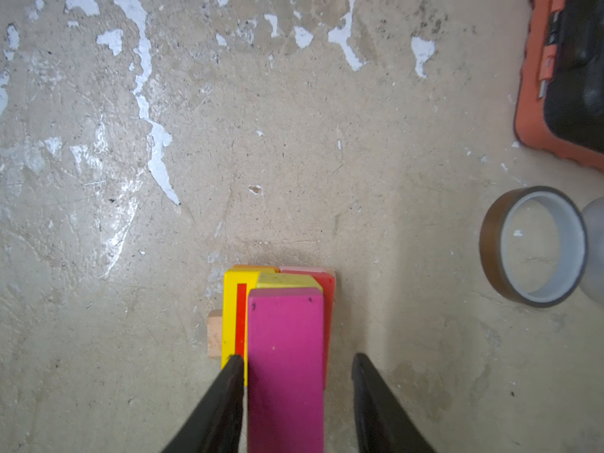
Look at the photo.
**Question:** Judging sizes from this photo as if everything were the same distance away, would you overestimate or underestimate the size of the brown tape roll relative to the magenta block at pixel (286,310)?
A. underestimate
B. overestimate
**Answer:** A. underestimate

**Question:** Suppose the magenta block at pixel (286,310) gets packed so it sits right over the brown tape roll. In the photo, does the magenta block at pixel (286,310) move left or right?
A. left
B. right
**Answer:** B. right

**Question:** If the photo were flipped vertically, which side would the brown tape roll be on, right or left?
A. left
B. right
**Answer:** B. right

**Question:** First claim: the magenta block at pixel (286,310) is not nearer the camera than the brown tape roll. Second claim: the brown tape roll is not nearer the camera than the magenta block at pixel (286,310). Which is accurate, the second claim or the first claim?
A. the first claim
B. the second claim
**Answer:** B. the second claim

